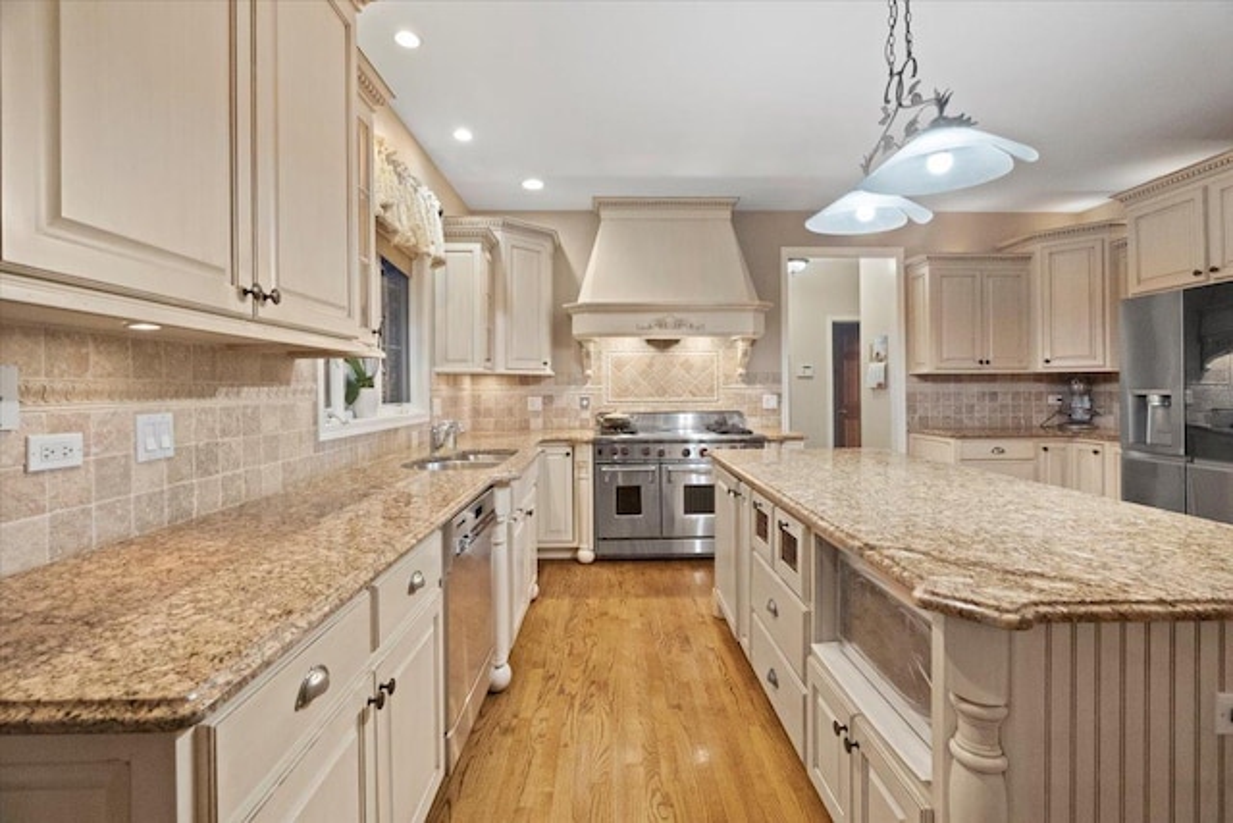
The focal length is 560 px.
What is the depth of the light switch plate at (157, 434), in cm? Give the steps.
Edge pixels: (155, 413), (155, 460)
Real size ~ 11.6 cm
Size in the image = 460 - 413 = 47 px
Depth = focal length * real size / size in the image = 560 * 11.6 / 47 = 138.2 cm
